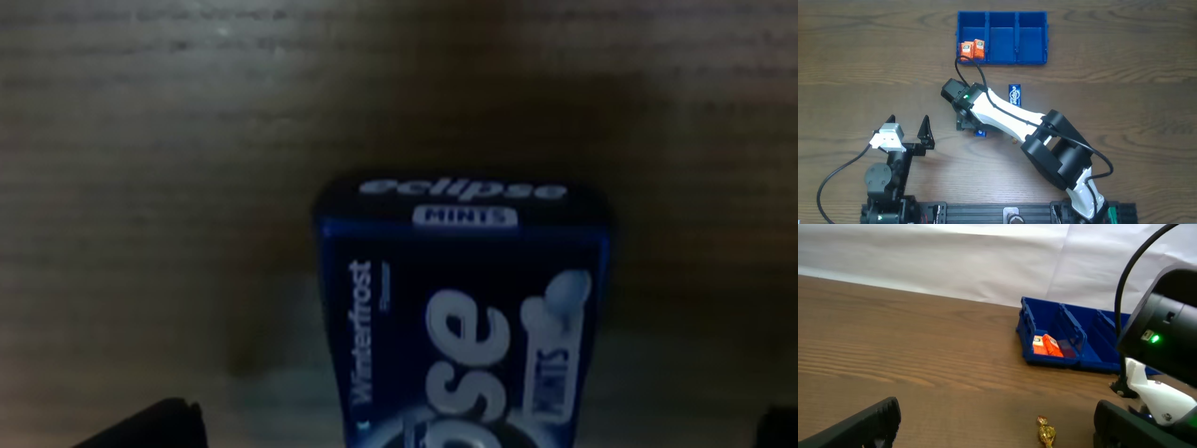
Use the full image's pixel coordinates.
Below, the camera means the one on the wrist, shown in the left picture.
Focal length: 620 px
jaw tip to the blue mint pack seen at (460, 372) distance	23 millimeters
